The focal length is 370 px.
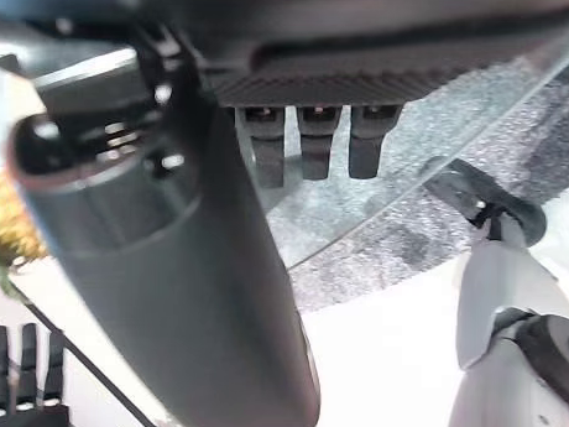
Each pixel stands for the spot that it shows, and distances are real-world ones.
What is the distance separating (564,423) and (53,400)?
1.182 feet

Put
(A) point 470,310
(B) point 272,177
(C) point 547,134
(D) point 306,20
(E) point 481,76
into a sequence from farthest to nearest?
(C) point 547,134
(A) point 470,310
(E) point 481,76
(B) point 272,177
(D) point 306,20

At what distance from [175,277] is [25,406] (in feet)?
0.97

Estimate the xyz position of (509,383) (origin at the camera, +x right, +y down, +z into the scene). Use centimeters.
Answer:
(15.7, 11.9, 26.4)

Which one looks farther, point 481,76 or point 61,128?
point 481,76

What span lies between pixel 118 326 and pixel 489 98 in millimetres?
250

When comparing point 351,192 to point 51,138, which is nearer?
point 51,138

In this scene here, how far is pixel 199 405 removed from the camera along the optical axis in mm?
74

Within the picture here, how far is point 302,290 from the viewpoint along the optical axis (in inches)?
34.46

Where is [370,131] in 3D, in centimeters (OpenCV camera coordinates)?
(3.2, -3.1, 14.0)

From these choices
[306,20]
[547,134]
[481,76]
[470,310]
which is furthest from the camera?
[547,134]

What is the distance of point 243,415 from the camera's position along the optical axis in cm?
7.6

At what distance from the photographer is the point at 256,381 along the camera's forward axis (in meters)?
0.07

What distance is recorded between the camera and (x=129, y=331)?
0.06 m

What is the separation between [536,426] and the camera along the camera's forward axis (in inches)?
9.37

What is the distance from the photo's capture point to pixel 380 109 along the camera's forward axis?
0.12 metres

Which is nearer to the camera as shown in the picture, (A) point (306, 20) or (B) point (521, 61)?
(A) point (306, 20)

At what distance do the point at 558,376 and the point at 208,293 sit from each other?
12.12 inches

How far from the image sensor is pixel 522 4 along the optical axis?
0.162 feet

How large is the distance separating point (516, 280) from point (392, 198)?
0.585ft

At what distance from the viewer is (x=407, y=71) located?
62 mm

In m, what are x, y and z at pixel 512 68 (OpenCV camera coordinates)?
(0.135, -0.086, 0.221)

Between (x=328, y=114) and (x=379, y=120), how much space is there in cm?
1.7
